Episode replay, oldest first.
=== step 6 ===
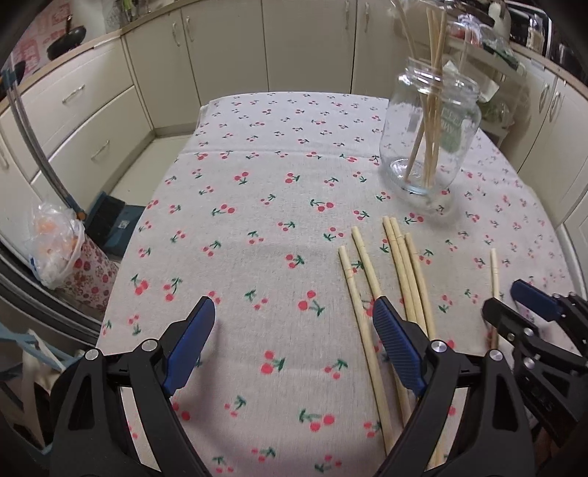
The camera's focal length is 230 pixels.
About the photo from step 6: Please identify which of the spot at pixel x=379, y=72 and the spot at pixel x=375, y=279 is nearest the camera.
the spot at pixel x=375, y=279
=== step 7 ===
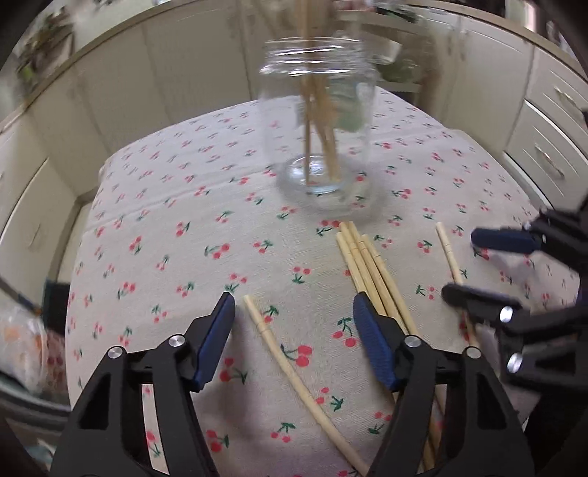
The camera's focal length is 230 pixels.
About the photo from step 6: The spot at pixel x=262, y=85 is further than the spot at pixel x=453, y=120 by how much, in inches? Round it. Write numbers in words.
twenty-nine inches
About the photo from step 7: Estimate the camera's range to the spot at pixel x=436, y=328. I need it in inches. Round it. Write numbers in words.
four inches
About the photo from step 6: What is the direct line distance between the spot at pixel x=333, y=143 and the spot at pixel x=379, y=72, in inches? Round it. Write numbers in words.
thirty-two inches
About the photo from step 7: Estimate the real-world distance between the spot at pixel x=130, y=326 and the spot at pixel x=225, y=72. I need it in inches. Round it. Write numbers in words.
thirty-eight inches
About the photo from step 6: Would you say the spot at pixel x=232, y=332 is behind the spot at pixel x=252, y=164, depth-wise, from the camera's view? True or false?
false
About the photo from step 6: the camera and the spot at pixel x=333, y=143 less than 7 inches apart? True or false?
false
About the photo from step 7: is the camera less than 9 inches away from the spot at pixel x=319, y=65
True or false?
true
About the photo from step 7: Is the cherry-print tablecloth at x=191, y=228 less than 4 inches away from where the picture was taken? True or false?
false
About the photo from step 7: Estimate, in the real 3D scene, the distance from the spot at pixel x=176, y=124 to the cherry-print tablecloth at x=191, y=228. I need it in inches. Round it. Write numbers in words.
ten inches
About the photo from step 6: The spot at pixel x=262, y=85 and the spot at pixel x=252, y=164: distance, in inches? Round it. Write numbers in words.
thirty-six inches
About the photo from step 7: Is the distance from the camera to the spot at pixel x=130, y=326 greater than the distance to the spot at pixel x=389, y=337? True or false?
true
